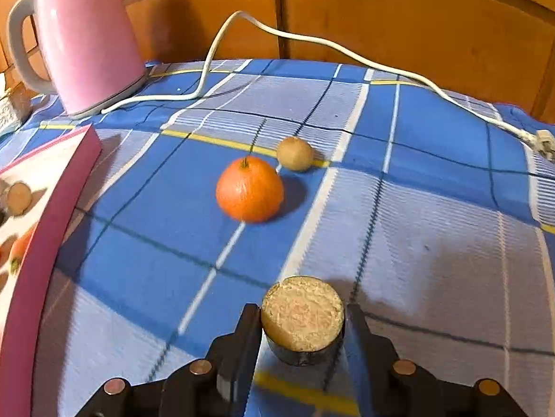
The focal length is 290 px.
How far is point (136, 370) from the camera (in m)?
0.118
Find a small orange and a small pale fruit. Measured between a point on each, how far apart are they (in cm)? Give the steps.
Small orange: pixel (251, 188), depth ≈ 16.1 cm
Small pale fruit: pixel (295, 154), depth ≈ 19.8 cm
Gap in the image plane ≈ 3.8 cm
Depth gap = 19.8 - 16.1 = 3.7 cm
Distance = √(gap in the image plane² + depth gap²) = √(3.8² + 3.7²) = 5.3 cm
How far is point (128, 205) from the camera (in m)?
0.191
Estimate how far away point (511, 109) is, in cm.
29.9
